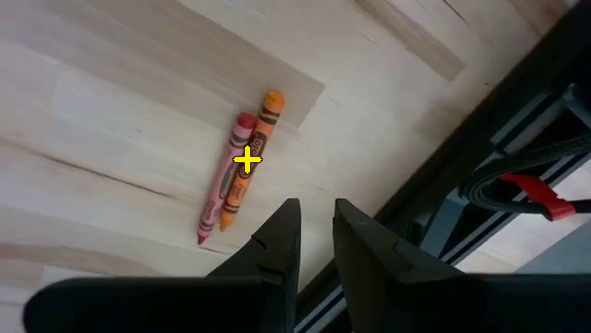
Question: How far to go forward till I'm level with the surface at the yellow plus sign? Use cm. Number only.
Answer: 4.7

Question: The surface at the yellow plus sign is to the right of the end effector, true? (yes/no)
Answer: No

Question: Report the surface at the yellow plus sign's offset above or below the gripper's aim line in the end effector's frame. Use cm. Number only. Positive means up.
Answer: 0.5

